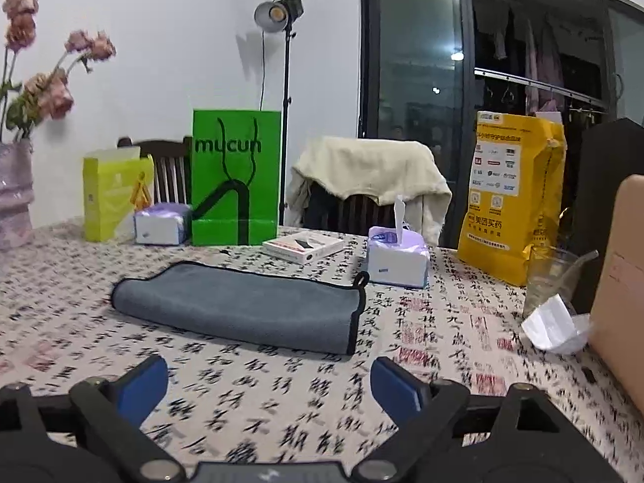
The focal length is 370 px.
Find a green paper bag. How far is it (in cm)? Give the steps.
Pixel: (234, 145)
Opposite edges: (191, 177), (279, 178)
Apparent span = sqrt((279 - 191)**2 + (178 - 177)**2) = 88 px
Real span ~ 16.9 cm
Distance from the camera = focal length * real span / apparent span = 370 * 16.9 / 88 = 71.1 cm
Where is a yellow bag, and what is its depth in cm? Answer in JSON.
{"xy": [519, 152], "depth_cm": 51.0}
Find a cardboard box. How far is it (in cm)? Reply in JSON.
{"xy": [304, 246], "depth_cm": 65.7}
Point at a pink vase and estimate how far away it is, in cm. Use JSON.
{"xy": [5, 165], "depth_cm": 60.7}
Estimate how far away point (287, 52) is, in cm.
171.8
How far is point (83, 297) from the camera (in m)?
0.47
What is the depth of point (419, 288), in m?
0.54
